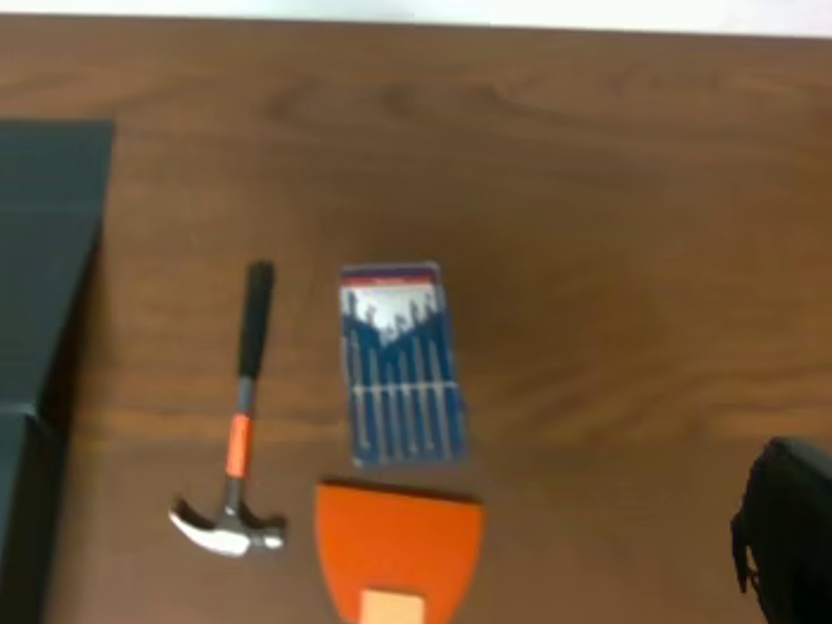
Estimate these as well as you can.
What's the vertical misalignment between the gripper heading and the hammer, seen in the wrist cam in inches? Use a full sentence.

Aligning the fingers with the hammer, as seen in the wrist camera, takes a vertical move of 10.7 inches down.

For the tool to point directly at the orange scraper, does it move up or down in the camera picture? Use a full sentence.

In the wrist camera image, pointing straight at the orange scraper requires the gripper to move down.

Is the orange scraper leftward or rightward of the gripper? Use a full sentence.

The orange scraper is positioned to the gripper's right.

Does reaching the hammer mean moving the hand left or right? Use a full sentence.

With respect to the fingers, the hammer is located on the left.

